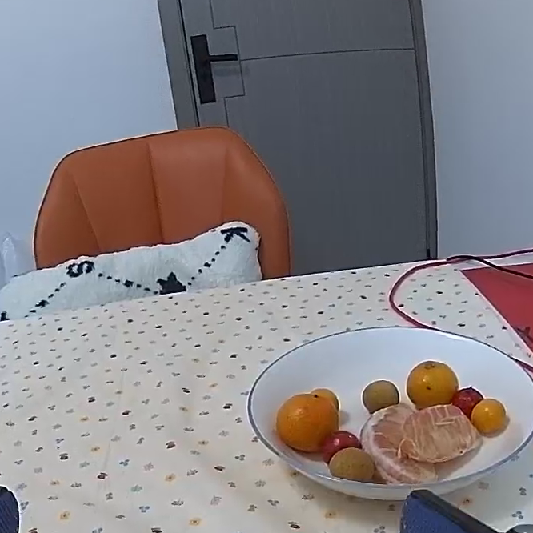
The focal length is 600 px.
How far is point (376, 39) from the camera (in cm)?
178.9
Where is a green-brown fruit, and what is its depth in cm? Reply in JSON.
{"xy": [347, 462], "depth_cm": 35.8}
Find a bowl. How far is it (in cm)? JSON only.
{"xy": [342, 361], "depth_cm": 48.0}
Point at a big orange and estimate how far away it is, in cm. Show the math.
Position in the image: (307, 419)
Edge pixels: (284, 402), (326, 438)
Size in pixels = √((326 - 284)² + (438 - 402)²) = 55 px
Physical size ≈ 3.8 cm
Distance from the camera = focal length · physical size / size in pixels = 600 · 3.8 / 55 = 41.5 cm
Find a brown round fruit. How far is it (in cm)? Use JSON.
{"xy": [431, 382], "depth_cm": 41.6}
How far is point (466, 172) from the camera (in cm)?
170.2
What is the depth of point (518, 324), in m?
0.547
